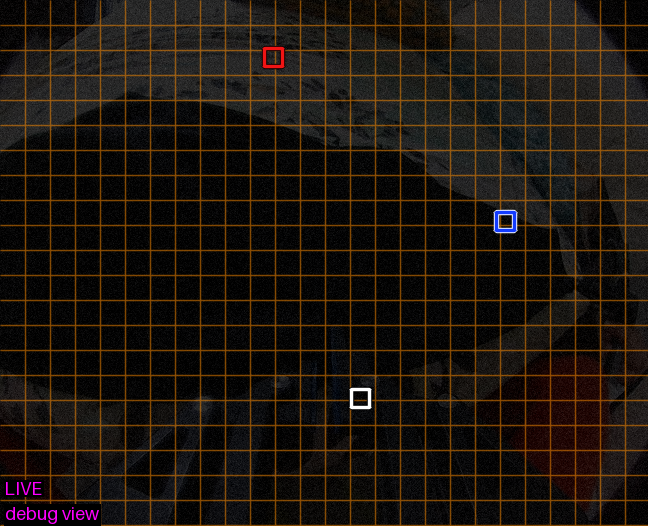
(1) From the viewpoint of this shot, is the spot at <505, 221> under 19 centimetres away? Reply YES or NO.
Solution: NO
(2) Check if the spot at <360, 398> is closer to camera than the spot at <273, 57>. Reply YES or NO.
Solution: YES
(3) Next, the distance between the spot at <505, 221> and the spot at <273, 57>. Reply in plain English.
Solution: It's about 44.0 centimetres.
